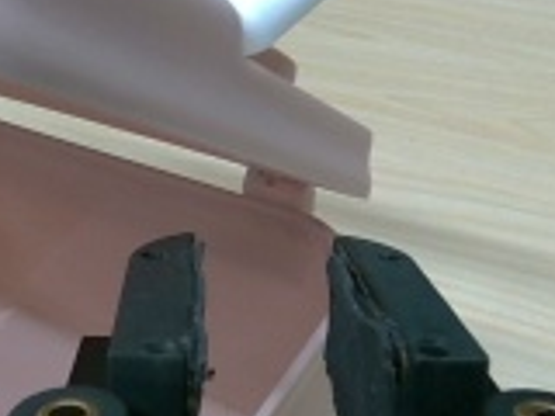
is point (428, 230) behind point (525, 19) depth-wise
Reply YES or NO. NO
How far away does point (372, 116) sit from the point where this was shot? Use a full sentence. The distance between the lens and point (372, 116) is 17.5 inches.
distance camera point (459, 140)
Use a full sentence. Point (459, 140) lies at roughly 16.5 inches from the camera.
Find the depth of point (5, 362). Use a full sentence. Point (5, 362) appears at a camera distance of 13.5 inches.
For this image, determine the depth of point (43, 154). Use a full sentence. From where the picture was taken, point (43, 154) is about 10.2 inches away.
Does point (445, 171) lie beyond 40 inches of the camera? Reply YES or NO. NO
